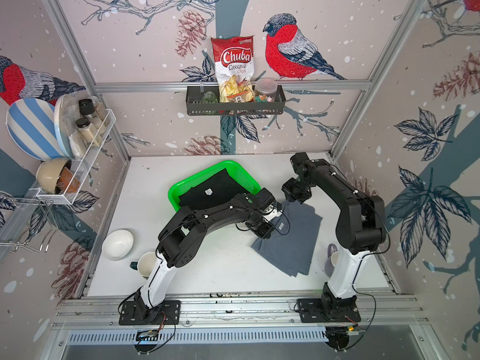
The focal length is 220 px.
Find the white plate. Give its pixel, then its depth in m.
(67, 107), 0.684 m
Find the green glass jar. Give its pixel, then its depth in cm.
(210, 96), 91.3 cm
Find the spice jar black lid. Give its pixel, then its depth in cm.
(86, 106), 79.9 cm
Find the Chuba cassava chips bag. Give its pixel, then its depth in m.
(235, 63), 0.807 m
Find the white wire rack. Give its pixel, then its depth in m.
(99, 135), 0.824 m
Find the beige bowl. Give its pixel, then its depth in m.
(47, 173), 0.608 m
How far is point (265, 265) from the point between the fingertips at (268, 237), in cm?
10.7
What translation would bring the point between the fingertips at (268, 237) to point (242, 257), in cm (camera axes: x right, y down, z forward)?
-10.4, 8.0, -0.1
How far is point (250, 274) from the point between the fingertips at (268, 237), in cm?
15.4
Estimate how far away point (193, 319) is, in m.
0.74
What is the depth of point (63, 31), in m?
0.77
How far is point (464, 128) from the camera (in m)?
0.60
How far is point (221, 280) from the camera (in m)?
0.82
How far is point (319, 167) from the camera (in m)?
0.69
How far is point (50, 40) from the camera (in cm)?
73.9
